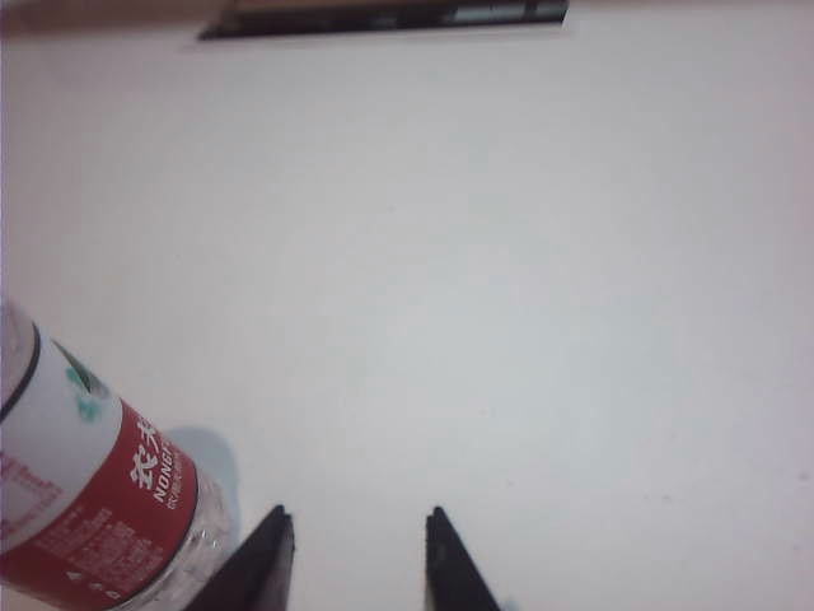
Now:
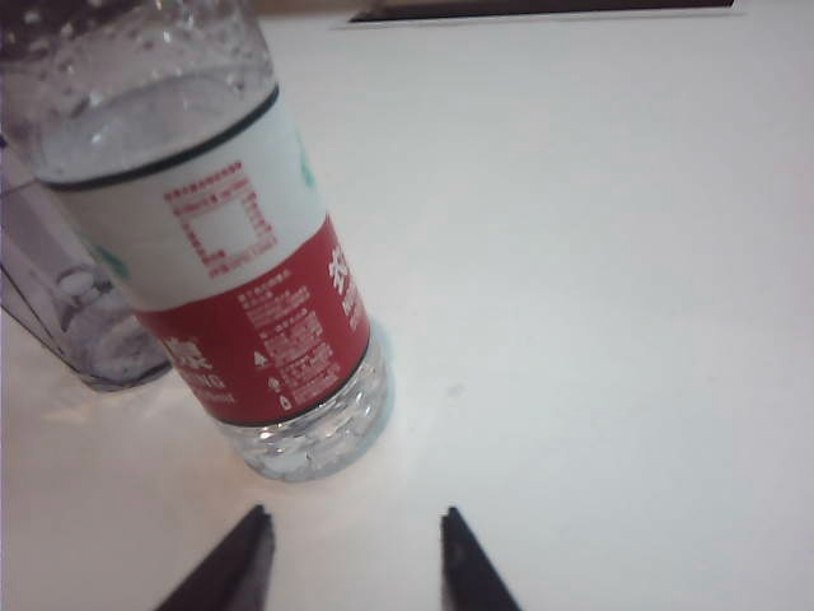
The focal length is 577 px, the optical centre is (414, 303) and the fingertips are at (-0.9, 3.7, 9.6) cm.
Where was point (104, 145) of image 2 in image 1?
out of view
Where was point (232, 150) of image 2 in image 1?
out of view
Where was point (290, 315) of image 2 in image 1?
[94, 535]
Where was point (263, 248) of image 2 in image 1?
[47, 502]
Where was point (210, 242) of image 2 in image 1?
out of view
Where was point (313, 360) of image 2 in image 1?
[131, 557]
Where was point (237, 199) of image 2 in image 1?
[8, 479]
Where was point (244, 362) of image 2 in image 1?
[61, 580]
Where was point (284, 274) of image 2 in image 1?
[77, 510]
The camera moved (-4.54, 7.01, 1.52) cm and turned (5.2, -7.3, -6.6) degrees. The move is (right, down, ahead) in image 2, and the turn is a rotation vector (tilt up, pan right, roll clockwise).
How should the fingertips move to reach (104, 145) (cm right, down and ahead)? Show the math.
Match in image 1: out of view, so can't triangulate
Depth by eye ≈ 11.9 cm
Right of the camera = (x - centre x) · depth / focal length = (104 - 414) · 11.9 / 577 = -6.4 cm
Down from the camera = (y - centre y) · depth / focal length = (145 - 303) · 11.9 / 577 = -3.3 cm
Offset = (right, down, depth) - fingertips = (-6.4, -3.3, 11.9) - (-0.9, 3.7, 9.6) = (-5.5, -7.0, 2.3) cm
Between the fingers? no
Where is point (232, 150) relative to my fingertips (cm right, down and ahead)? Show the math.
Match in image 1: out of view, so can't triangulate
Depth by eye ≈ 12.9 cm
Right of the camera = (x - centre x) · depth / focal length = (232 - 414) · 12.9 / 577 = -4.1 cm
Down from the camera = (y - centre y) · depth / focal length = (150 - 303) · 12.9 / 577 = -3.4 cm
Offset = (right, down, depth) - fingertips = (-4.1, -3.4, 12.9) - (-0.9, 3.7, 9.6) = (-3.2, -7.1, 3.3) cm
Between the fingers? no
